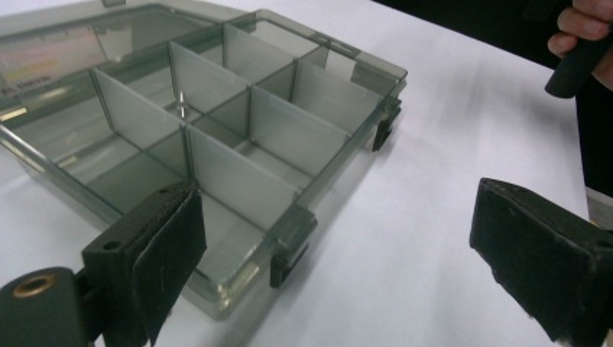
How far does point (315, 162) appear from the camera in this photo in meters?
0.183

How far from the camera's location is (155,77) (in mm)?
195

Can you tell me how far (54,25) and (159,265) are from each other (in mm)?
283

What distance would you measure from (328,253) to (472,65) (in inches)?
12.30

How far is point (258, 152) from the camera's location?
197mm

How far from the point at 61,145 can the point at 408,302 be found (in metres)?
0.198

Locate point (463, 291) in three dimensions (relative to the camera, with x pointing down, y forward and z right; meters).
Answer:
(0.060, 0.159, 0.080)

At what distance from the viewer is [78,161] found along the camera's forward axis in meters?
0.165

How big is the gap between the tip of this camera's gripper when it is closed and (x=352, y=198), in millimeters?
76

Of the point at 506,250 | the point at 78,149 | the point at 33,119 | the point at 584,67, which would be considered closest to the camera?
the point at 506,250

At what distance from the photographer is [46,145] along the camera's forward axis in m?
0.167

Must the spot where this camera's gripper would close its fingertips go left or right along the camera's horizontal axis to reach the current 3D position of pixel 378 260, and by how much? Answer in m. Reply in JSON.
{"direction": "right", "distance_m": 0.027}

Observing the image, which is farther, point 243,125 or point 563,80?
point 563,80

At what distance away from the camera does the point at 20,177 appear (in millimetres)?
154

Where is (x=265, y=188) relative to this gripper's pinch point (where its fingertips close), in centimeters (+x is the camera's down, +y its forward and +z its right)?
(-0.1, 2.4, -2.8)

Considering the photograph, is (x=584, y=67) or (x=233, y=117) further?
(x=584, y=67)

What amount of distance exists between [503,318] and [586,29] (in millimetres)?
223

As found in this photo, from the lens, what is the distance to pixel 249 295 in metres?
0.136

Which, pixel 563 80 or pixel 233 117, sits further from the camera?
pixel 563 80

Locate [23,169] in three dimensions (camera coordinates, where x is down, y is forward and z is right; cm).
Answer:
(-0.2, 15.8, -14.3)

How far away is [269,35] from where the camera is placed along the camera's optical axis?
253mm

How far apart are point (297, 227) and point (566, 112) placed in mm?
348

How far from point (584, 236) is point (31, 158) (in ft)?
0.561

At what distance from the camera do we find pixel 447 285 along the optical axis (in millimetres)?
159

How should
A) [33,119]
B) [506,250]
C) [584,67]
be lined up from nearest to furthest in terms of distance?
[506,250]
[33,119]
[584,67]

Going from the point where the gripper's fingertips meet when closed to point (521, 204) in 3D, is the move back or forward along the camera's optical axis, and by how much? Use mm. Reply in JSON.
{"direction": "back", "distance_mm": 39}

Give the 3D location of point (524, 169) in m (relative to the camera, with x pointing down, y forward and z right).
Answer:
(-0.003, 0.241, 0.168)
